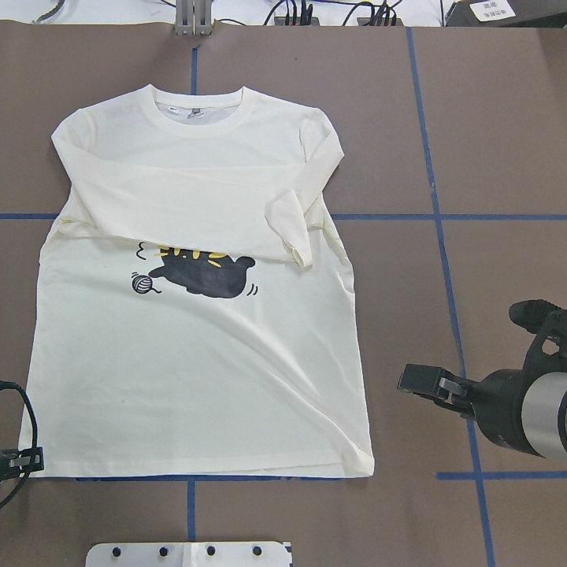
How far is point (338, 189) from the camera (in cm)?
91.9
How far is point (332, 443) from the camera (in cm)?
76.8
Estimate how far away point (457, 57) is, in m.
1.02
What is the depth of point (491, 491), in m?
0.76
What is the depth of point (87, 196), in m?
0.88
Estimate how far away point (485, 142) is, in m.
0.95
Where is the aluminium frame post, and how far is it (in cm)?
(193, 17), 99.1 cm
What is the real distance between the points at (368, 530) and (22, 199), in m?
0.72
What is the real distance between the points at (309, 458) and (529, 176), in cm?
61.0
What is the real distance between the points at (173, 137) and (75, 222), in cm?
22.6
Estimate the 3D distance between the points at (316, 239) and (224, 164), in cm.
20.3
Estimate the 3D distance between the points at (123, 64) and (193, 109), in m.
0.16
